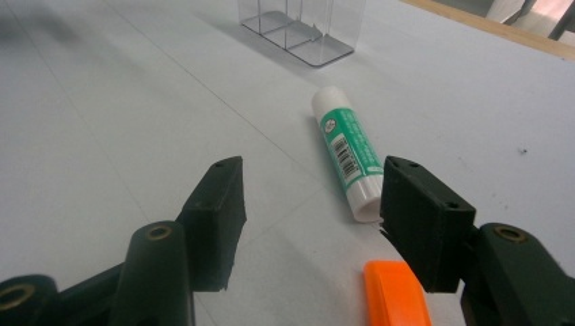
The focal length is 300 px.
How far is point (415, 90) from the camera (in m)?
0.25
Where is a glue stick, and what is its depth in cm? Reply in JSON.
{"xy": [354, 156], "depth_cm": 16.6}
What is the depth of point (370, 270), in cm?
13.7
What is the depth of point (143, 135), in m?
0.21
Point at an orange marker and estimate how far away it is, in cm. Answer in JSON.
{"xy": [396, 302], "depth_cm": 12.4}
